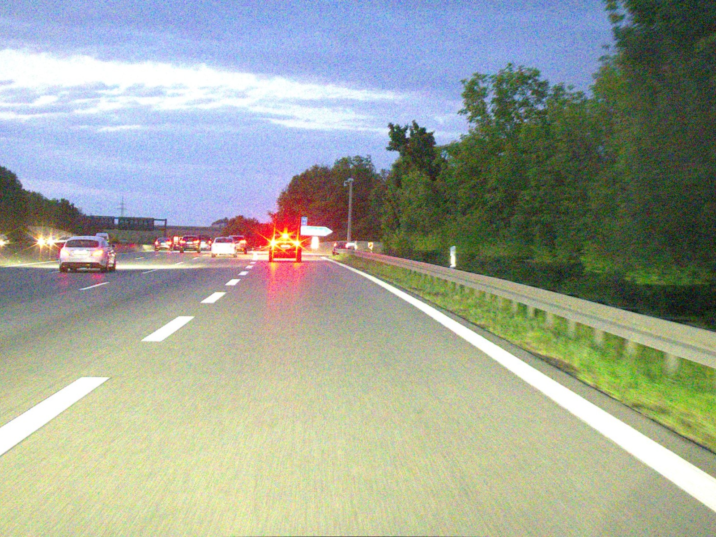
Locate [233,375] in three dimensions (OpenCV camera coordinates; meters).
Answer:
(-1.34, 1.14, 16.48)

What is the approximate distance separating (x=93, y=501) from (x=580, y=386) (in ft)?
25.8

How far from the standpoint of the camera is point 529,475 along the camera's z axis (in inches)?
389

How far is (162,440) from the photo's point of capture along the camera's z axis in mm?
11357

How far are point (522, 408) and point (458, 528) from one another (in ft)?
18.5

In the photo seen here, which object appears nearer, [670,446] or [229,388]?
[670,446]

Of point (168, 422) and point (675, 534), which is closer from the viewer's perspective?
point (675, 534)

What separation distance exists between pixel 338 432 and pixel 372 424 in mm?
657

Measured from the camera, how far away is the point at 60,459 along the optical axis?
34.2 feet

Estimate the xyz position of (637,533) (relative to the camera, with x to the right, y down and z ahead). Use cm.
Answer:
(144, 136, 793)

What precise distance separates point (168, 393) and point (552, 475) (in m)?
5.76

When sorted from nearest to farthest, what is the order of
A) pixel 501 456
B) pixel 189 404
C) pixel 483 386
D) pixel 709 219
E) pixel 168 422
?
pixel 501 456 → pixel 168 422 → pixel 189 404 → pixel 483 386 → pixel 709 219

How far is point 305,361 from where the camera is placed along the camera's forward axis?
18.5 meters

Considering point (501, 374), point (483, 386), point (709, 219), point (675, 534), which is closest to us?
point (675, 534)

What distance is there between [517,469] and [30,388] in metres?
6.61

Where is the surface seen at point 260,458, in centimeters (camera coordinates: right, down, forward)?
(-67, 129, 1047)

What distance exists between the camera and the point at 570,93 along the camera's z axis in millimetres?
66907

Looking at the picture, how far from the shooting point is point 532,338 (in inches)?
895

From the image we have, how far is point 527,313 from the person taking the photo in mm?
27813

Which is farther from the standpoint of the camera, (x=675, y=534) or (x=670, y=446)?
(x=670, y=446)

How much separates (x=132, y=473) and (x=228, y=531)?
77.9 inches

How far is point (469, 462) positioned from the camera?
34.0ft

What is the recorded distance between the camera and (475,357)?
18866 mm
